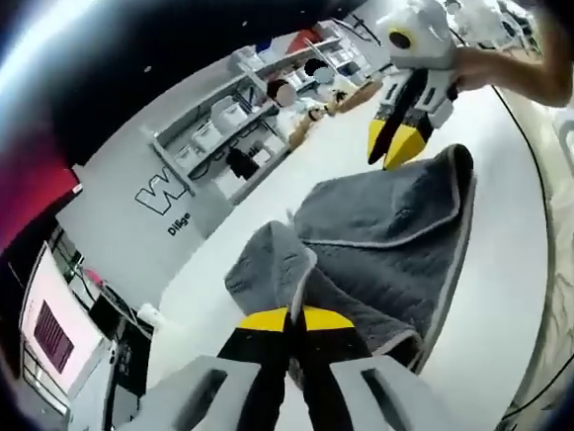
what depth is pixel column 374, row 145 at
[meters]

Around 0.190m.

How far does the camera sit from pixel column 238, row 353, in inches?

Around 2.5in.

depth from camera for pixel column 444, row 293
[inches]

Around 4.9in.

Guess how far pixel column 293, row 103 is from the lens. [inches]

Around 63.6in.

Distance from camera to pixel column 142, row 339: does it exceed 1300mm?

Yes.

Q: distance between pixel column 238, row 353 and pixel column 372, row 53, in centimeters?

Around 492.7cm.

